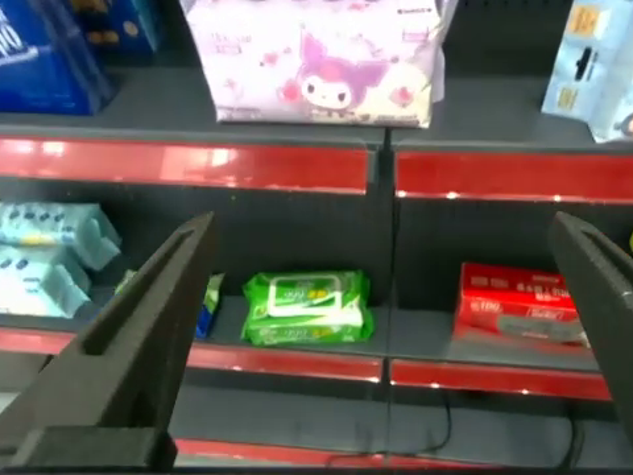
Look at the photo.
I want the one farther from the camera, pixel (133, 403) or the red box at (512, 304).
Of pixel (133, 403) and the red box at (512, 304), the one farther from the camera is the red box at (512, 304).
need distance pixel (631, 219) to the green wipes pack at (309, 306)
Going straight from pixel (631, 219) to the green wipes pack at (309, 306) covers 62.0 centimeters.
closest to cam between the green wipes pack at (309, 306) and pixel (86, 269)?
In the depth comparison of the green wipes pack at (309, 306) and pixel (86, 269), the closer one is the green wipes pack at (309, 306).
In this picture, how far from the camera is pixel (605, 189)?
The z-distance from the camera to pixel (605, 189) is 34.9 centimeters.
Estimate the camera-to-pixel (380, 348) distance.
The distance between the lens and pixel (380, 348) is 70.1 centimeters.
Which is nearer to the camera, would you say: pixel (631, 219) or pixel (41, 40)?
Of pixel (631, 219) and pixel (41, 40), the camera is closer to pixel (41, 40).
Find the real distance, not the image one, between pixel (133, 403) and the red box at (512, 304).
As the crow flies, pixel (133, 403) to the red box at (512, 304) is 60.0 centimeters.
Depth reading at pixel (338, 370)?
The camera sees pixel (338, 370) at a depth of 71.6 centimeters.
